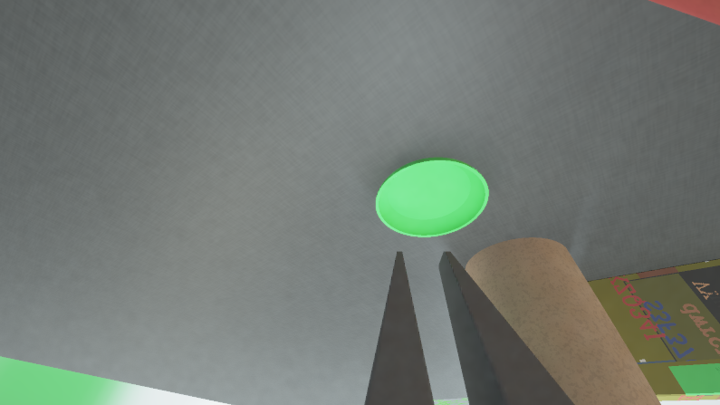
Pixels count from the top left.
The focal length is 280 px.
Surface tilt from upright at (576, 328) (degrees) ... 2 degrees
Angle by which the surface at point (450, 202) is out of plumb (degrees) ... 90 degrees
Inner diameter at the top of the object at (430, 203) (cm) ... 6.5 cm
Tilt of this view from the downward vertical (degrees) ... 46 degrees
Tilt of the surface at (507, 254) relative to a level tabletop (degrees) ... 87 degrees
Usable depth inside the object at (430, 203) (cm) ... 0.9 cm
